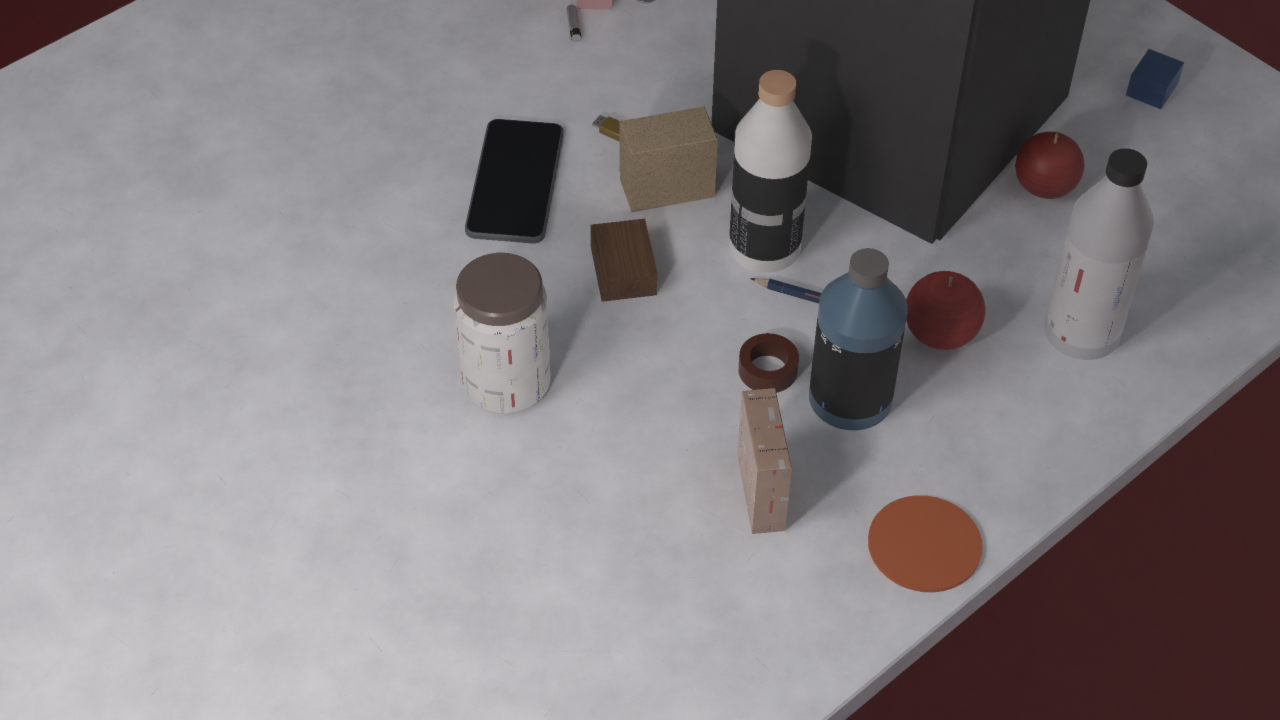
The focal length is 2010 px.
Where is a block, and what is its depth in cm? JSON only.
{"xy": [623, 260], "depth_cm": 173.7}
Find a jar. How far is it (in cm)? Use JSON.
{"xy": [502, 332], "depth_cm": 158.3}
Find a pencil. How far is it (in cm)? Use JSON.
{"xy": [789, 289], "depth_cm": 174.5}
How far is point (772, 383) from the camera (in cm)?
167.2
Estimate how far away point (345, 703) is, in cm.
149.3
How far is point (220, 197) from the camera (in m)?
1.823
